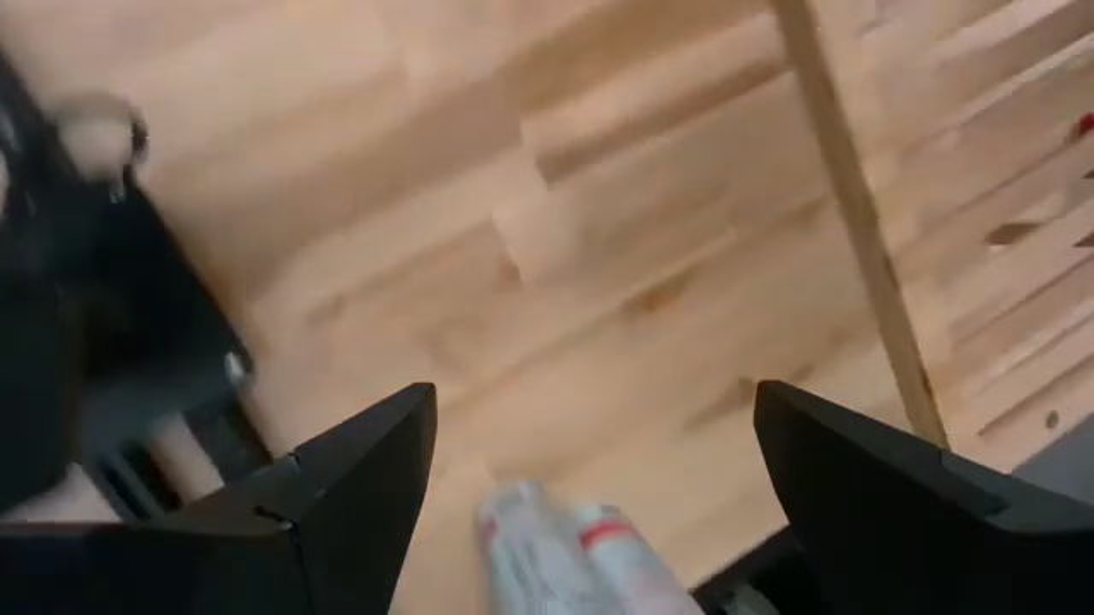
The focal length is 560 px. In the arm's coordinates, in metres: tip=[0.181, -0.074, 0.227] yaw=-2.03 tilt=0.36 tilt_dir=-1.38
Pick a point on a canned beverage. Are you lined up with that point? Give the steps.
Canned beverage: pixel (640, 579)
Spot straight below the gripper: (454, 293)
Offset right in the picture ≈ 0.079 m
Offset up in the picture ≈ -0.144 m
Picture right, in the arm's axes = (cos(yaw), sin(yaw)) = (cos(-2.03), sin(-2.03)) = (-0.443, -0.896)
Picture up, in the arm's axes = (-sin(yaw), cos(yaw)) = (0.896, -0.443)
Move = offset right × picture right + offset up × picture up = 0.079 × (-0.443, -0.896) + (-0.144) × (0.896, -0.443) = (-0.164, -0.007) m
New position = tip + move = (0.181, -0.074) + (-0.164, -0.007) = (0.017, -0.081) m
Length of the move = √((-0.164)² + (-0.007)²) = 0.164 m
Lined up (within 0.02 m)? 0.164 ≥ 0.02, so no
